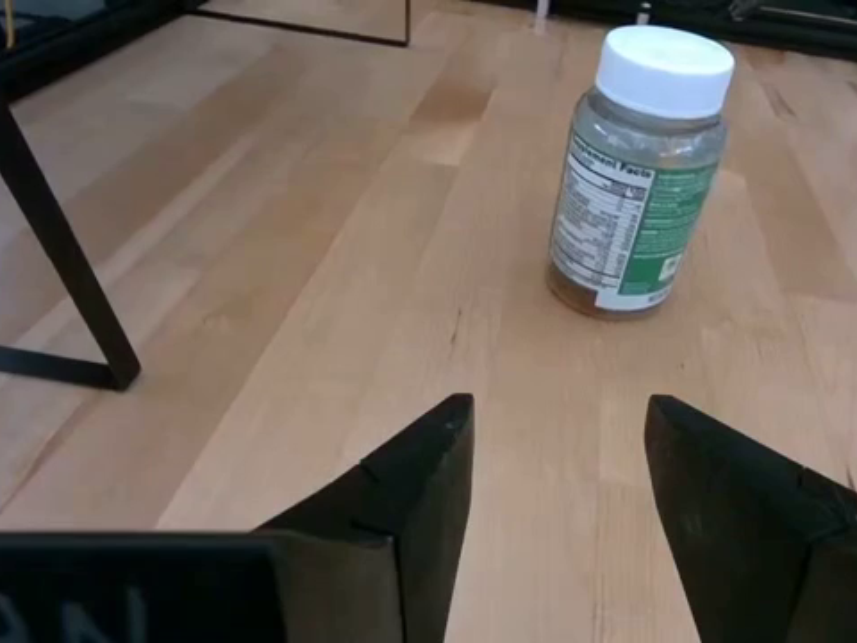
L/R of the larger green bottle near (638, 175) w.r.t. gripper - right
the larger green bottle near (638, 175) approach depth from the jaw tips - 130mm
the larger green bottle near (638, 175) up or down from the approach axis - up
